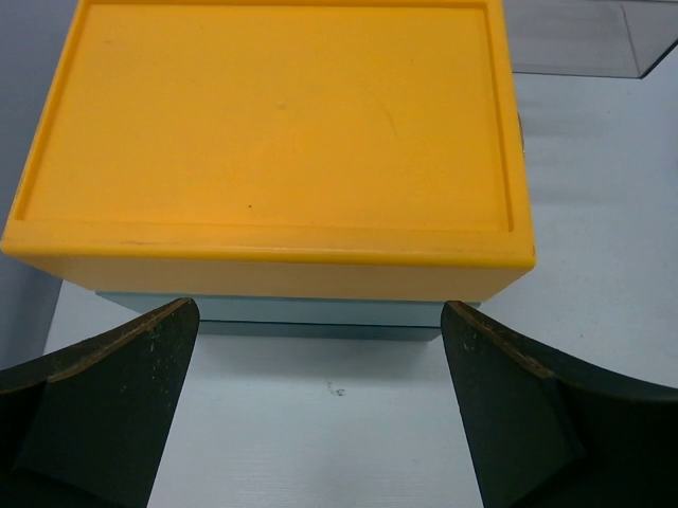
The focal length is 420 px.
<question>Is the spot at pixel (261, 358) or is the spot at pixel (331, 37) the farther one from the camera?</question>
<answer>The spot at pixel (261, 358).</answer>
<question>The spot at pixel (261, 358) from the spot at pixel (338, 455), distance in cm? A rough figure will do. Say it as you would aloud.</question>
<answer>Eleven centimetres.</answer>
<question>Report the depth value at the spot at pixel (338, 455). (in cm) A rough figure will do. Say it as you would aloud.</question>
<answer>Thirty-six centimetres.</answer>
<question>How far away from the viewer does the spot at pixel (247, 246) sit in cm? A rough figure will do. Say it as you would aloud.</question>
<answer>Seventeen centimetres.</answer>
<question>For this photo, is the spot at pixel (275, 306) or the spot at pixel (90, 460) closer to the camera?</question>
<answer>The spot at pixel (90, 460).</answer>
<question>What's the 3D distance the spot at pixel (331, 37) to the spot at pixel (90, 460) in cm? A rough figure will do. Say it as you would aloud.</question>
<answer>Twenty-one centimetres.</answer>
